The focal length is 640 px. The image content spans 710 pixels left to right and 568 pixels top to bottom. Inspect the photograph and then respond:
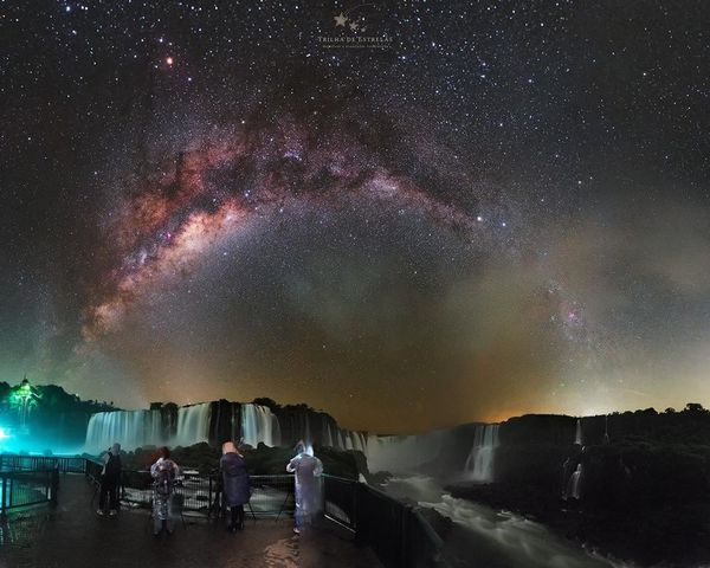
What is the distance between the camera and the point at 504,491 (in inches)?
2992

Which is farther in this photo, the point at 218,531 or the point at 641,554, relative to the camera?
the point at 641,554

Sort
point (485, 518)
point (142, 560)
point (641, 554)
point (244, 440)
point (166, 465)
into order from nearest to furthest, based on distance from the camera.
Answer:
point (142, 560) < point (166, 465) < point (641, 554) < point (485, 518) < point (244, 440)

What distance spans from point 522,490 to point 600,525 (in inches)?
782

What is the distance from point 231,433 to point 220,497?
6245 centimetres

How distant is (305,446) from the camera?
16.6m

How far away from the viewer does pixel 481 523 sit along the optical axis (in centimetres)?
5800

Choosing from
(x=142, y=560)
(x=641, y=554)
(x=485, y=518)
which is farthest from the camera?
(x=485, y=518)

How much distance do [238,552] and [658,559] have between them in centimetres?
4749

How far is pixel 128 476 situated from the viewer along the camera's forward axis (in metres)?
24.5

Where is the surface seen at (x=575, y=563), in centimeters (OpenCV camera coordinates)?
(1599, 2028, 4641)

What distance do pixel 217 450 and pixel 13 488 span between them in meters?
39.7

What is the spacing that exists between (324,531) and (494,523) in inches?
1933

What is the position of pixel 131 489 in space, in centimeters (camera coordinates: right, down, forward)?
(-855, 787, 2455)

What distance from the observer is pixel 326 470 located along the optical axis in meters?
42.5

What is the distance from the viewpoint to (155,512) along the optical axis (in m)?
14.5

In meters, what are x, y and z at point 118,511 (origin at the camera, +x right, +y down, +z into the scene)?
(-7.02, 6.77, 19.03)

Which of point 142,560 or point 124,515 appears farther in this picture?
point 124,515

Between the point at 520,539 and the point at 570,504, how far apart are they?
20507 mm

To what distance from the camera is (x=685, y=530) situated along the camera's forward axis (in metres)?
54.4

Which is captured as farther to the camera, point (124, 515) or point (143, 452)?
point (143, 452)

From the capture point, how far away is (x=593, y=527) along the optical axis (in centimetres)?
5750

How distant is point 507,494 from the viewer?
244 feet
